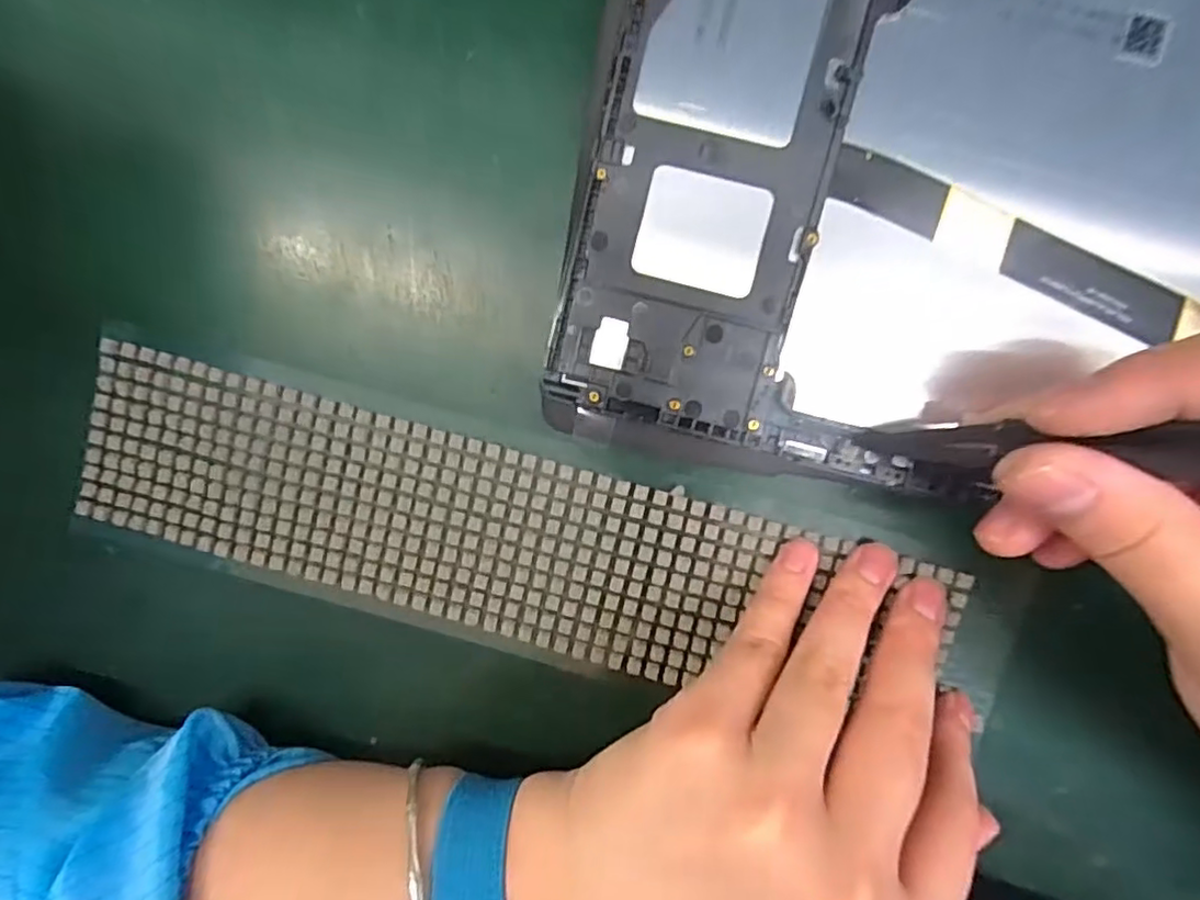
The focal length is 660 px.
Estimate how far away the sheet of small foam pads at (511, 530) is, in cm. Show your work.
Endpoints: (90, 407), (816, 605)
Real size ~ 23.9 cm
Size in pixels = sqrt((816 - 90)**2 + (605 - 407)**2) = 753 px
Distance = focal length * real size / size in pixels = 660 * 23.9 / 753 = 20.9 cm
